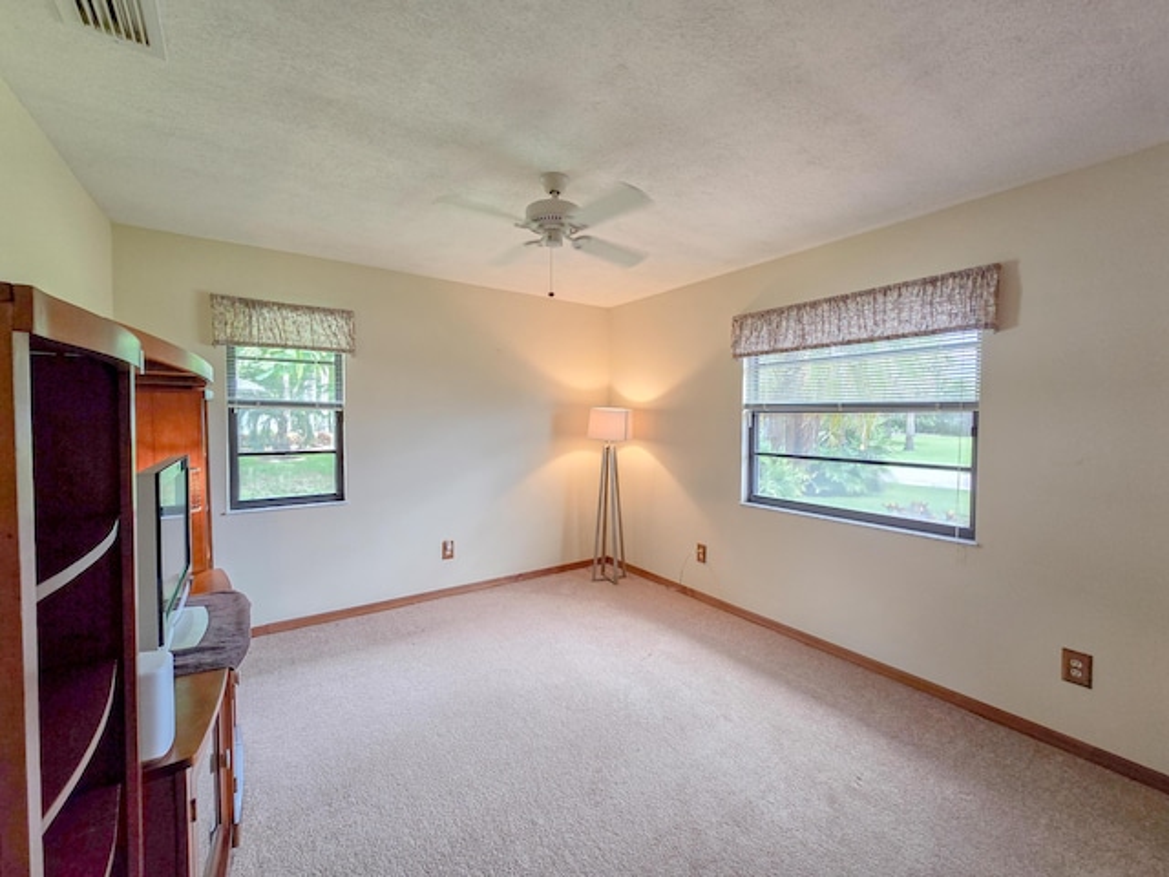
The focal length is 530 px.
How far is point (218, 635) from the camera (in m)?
1.634
